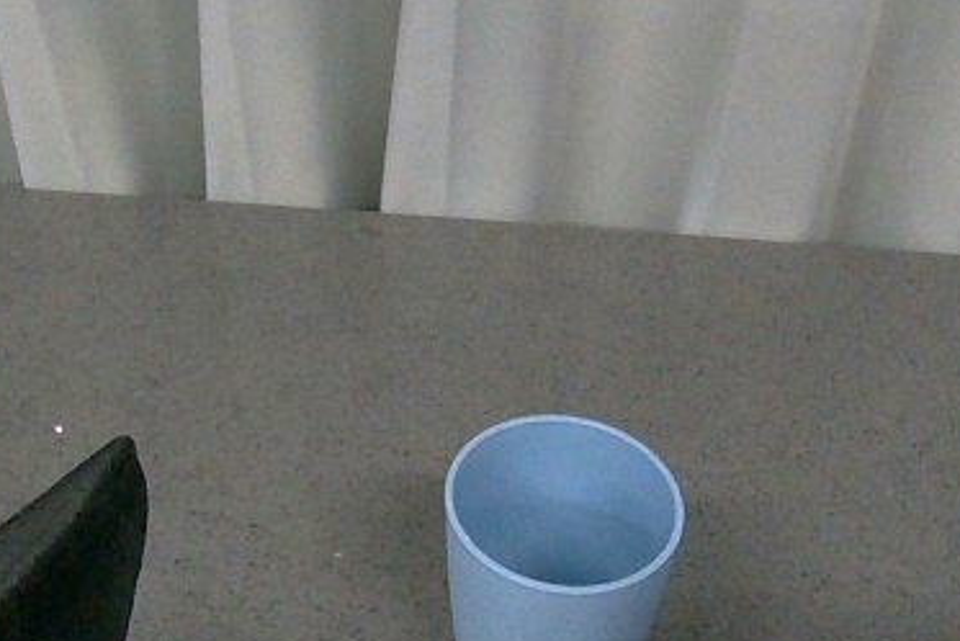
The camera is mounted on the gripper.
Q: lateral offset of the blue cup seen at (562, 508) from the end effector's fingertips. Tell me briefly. Should be 1.1 inches to the right.
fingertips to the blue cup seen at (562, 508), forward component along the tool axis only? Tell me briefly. Approximately 8.2 inches.
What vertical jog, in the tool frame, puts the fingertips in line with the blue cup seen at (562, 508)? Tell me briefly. The gripper should go 8.0 inches down.
